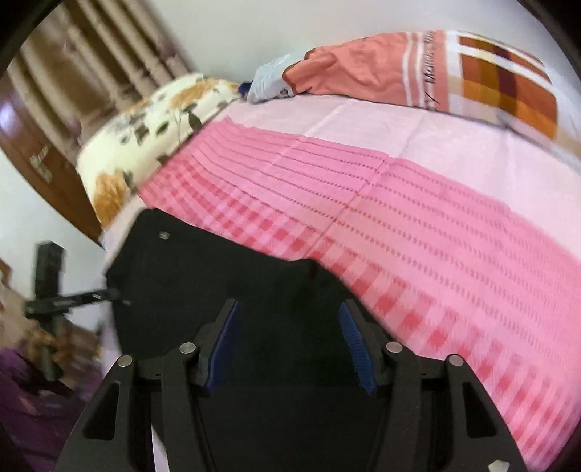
The straight-line distance between the surface at (121, 182) and the surface at (386, 108) is 69 centimetres.
Measured from the camera, the surface at (386, 108) sits behind the surface at (273, 314) by 10 centimetres.
distance from the surface at (116, 173) to the surface at (345, 230) is roughly 66 centimetres
The distance from the camera to the surface at (156, 239) is 33 centimetres.
The surface at (353, 90) and the surface at (116, 173) differ in depth, and the closer of them is the surface at (353, 90).
In this image, the depth of the surface at (345, 230) is roughly 23 centimetres.
Seen from the camera, the surface at (121, 182) lies at a depth of 50 centimetres.
